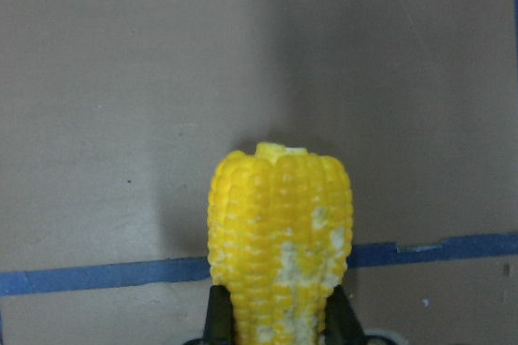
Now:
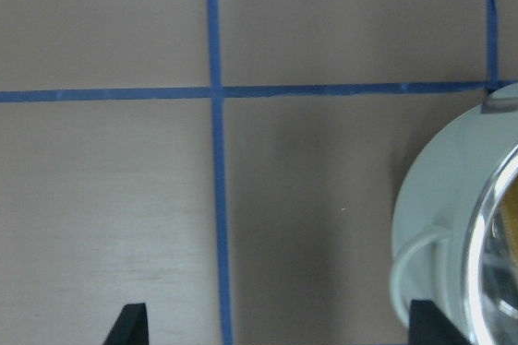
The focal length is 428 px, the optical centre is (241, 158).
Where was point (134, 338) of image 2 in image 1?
on the gripper
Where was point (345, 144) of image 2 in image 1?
out of view
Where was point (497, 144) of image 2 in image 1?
out of view
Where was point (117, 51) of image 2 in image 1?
out of view
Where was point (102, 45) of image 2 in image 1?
out of view
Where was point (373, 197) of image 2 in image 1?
out of view
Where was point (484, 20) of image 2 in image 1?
out of view
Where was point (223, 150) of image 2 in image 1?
out of view
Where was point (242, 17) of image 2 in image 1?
out of view
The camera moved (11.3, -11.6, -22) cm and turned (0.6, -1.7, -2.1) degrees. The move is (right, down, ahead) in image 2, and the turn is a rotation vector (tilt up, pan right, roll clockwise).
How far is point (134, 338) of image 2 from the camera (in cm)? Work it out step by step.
In image 1: it moves with the camera, so can't triangulate
Depth by eye ≈ 12.8 cm
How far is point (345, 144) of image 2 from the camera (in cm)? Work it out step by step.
In image 1: out of view, so can't triangulate
Depth by eye ≈ 39.1 cm
